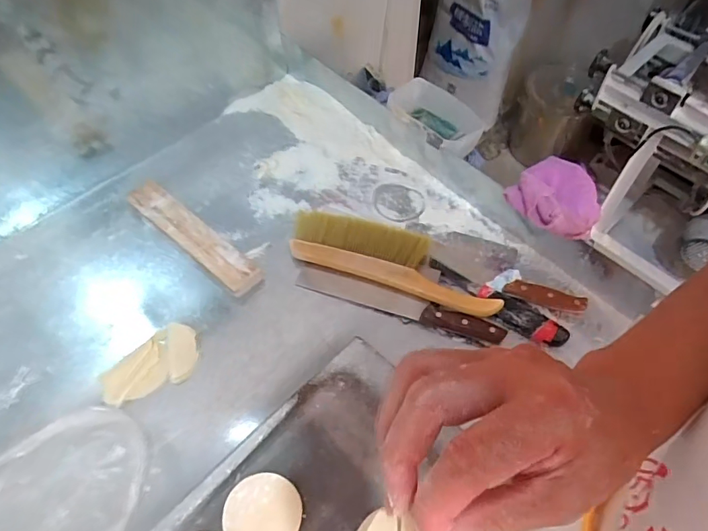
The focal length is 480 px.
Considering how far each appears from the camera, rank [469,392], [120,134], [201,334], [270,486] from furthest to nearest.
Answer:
[120,134], [201,334], [270,486], [469,392]

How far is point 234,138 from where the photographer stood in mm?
935

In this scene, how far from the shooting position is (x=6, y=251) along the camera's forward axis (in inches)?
31.91

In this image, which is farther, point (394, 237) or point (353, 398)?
point (394, 237)

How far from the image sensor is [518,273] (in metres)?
0.742

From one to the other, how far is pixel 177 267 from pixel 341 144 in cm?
37.5

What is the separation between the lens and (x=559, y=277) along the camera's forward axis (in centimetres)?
77.3

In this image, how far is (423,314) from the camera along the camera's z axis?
72.1 cm

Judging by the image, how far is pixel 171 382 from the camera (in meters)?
0.684

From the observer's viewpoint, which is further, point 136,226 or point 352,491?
point 136,226

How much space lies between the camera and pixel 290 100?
985 millimetres

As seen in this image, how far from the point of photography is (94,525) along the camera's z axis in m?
0.590

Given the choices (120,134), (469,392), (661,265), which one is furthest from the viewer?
(661,265)

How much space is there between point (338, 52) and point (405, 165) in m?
0.526

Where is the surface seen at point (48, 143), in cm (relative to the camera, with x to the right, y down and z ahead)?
(-48.7, -19.6, 81.7)

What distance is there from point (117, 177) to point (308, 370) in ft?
1.630

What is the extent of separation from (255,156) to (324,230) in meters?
0.249

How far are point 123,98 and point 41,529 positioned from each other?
0.613 meters

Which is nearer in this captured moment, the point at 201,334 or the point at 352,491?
the point at 352,491

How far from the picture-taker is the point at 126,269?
2.664 feet

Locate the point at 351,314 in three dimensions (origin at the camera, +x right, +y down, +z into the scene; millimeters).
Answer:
(-3, 74, 733)

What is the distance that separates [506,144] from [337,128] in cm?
170.0

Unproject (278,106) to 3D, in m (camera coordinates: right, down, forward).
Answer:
(-0.148, -0.317, 0.977)
